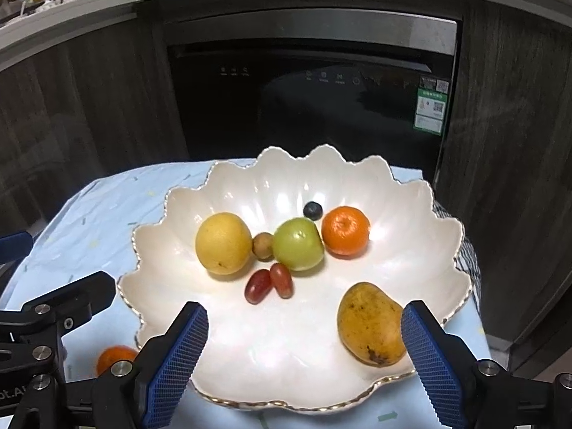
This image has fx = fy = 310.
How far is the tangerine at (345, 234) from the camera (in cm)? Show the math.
Physical span ≈ 4.7 cm
Endpoints: (345, 206), (345, 255)
Span in the image = 255 - 206 = 49 px
Distance = focal length · physical span / span in the image = 310 · 4.7 / 49 = 29.7 cm
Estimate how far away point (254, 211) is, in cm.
34.3
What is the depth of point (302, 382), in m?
0.204
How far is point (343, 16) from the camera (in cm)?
37.9
